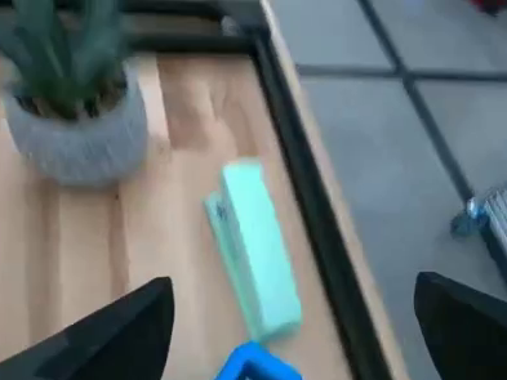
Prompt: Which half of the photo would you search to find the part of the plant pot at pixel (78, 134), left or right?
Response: Left.

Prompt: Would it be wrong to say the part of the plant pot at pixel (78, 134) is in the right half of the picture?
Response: Yes.

